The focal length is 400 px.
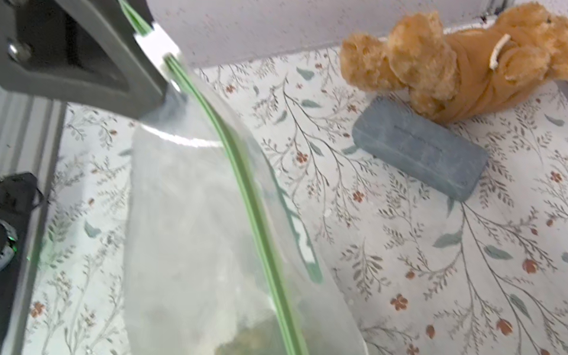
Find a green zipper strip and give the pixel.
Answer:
(253, 207)

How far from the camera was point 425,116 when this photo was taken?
51.6cm

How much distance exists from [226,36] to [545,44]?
48.0 centimetres

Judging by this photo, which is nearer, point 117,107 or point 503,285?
point 117,107

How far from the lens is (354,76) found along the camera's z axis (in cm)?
50.5

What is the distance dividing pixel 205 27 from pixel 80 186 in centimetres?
30.5

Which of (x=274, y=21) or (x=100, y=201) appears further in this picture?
(x=274, y=21)

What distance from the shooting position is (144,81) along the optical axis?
14.1 cm

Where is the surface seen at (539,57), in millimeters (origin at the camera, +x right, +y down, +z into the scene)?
(276, -120, 401)

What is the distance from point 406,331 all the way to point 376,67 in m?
0.295

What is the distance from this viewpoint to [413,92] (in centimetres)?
51.5

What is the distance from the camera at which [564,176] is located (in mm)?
468

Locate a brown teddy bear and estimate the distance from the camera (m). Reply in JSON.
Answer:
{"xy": [467, 63], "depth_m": 0.443}

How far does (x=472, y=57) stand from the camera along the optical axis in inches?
17.65

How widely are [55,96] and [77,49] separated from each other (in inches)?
0.76

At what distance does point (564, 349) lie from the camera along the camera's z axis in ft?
1.189

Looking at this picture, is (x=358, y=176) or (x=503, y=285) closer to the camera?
(x=503, y=285)

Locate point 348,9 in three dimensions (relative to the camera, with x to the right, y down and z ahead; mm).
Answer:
(116, -269, 680)

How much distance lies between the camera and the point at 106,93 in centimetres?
15.7
